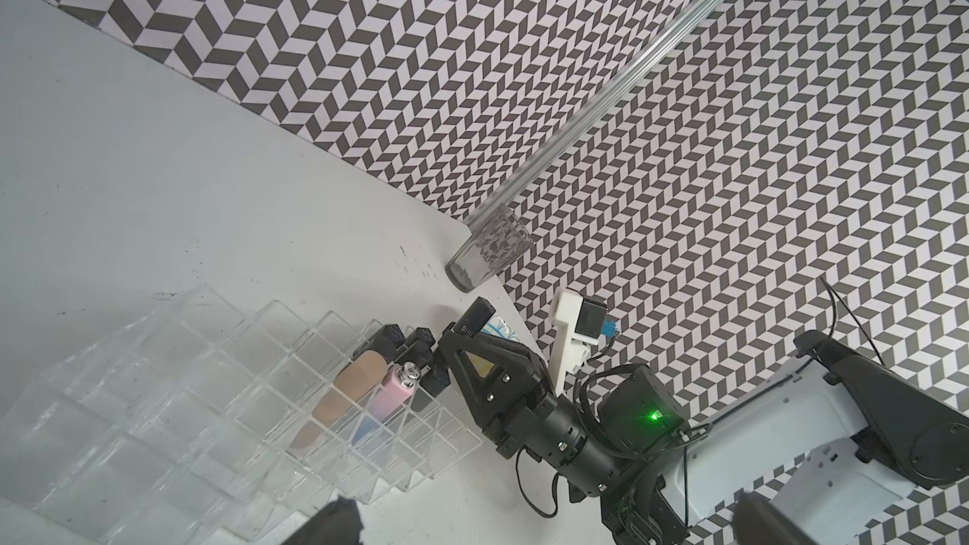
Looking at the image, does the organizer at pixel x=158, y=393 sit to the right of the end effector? no
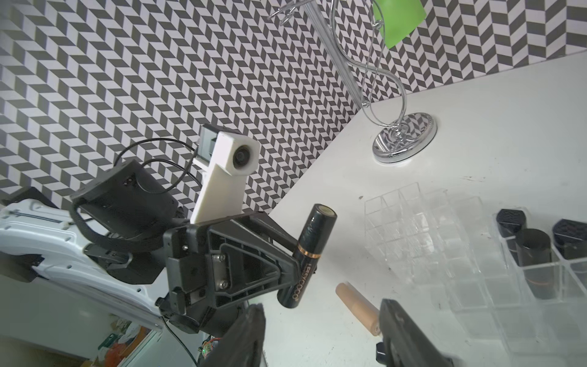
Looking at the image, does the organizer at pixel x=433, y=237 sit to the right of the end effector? yes
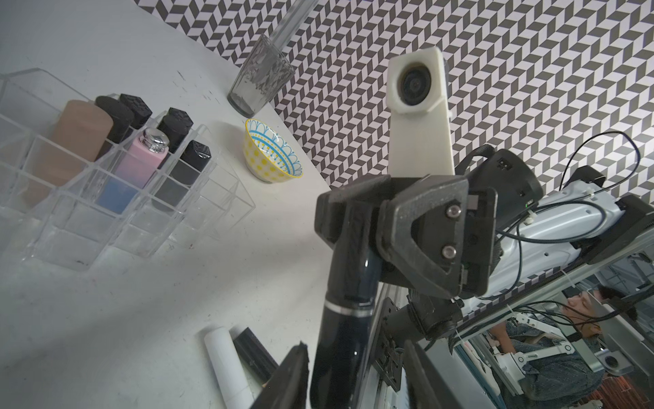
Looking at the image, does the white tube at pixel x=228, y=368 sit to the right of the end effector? no
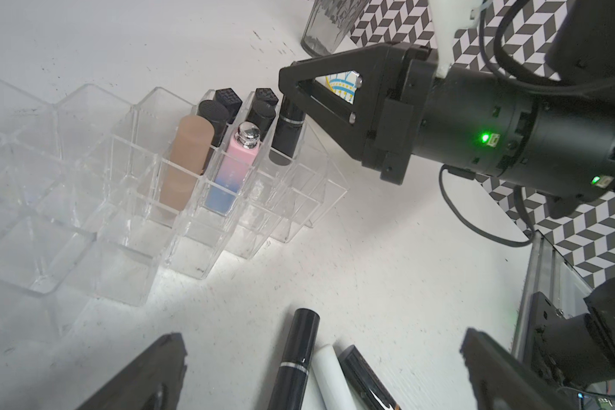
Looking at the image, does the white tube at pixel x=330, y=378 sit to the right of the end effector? yes
